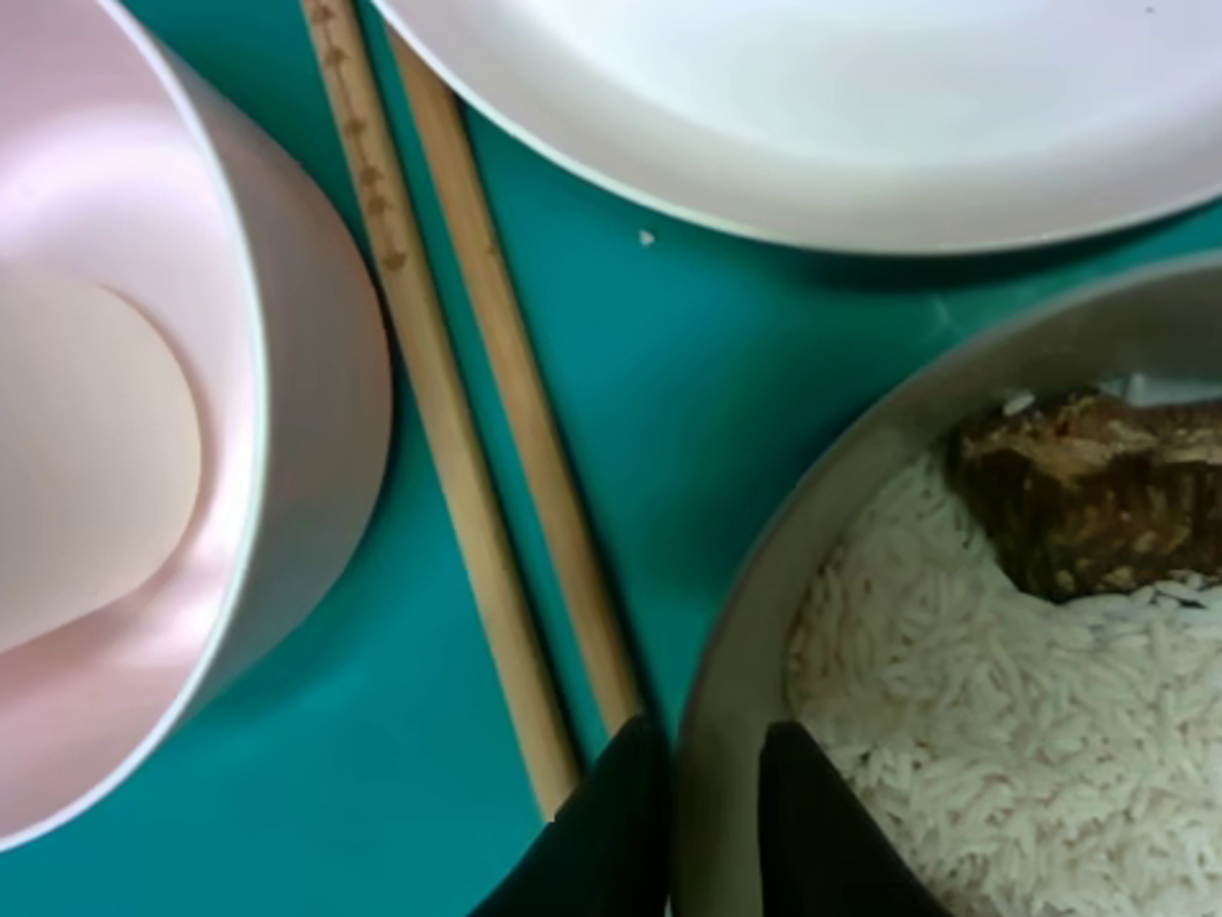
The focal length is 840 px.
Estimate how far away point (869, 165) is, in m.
0.120
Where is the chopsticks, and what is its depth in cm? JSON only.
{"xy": [453, 440], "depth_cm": 13.5}
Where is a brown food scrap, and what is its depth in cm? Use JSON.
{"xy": [1153, 489], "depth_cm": 9.6}
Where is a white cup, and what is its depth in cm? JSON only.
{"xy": [26, 463], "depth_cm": 11.0}
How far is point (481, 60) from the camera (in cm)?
12.1
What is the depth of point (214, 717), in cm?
15.2
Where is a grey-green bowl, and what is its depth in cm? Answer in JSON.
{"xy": [928, 489], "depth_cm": 11.2}
